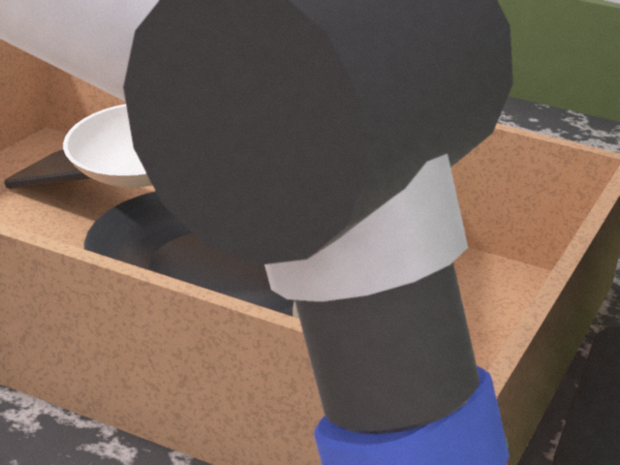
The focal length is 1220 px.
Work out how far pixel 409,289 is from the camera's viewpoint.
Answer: ~44.0 centimeters
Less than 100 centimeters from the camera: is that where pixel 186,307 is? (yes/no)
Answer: yes
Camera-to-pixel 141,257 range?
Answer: ~101.3 centimeters
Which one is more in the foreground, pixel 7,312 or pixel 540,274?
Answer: pixel 7,312
